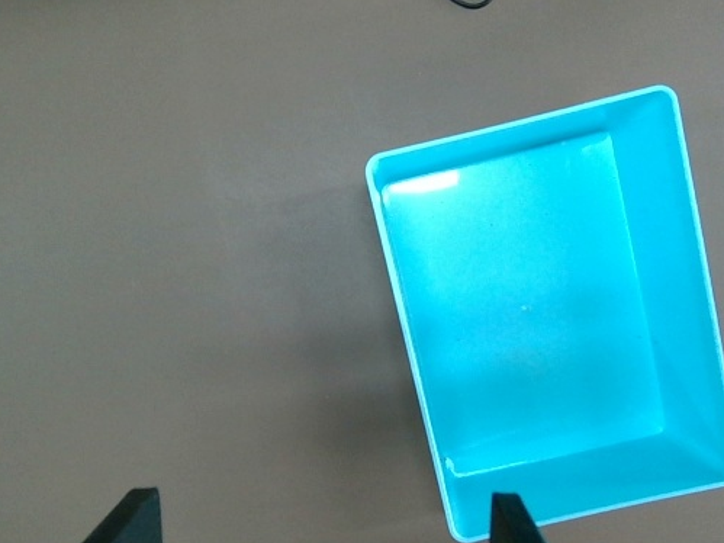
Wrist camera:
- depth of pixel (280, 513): 549 mm
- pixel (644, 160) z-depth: 473 mm
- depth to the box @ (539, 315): 530 mm
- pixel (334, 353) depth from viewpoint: 542 mm
